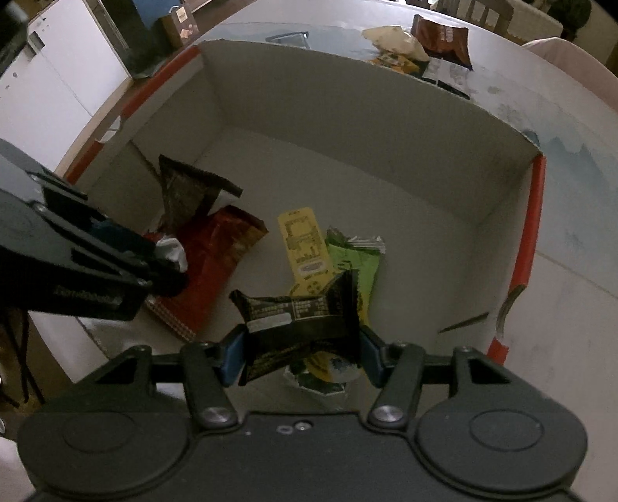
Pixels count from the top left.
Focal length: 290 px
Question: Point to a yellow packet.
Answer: (306, 246)

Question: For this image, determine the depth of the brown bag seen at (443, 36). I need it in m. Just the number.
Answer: 0.281

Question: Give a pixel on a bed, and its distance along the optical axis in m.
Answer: bed not visible

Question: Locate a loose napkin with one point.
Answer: not visible

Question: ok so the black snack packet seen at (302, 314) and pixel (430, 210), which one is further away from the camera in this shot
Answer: pixel (430, 210)

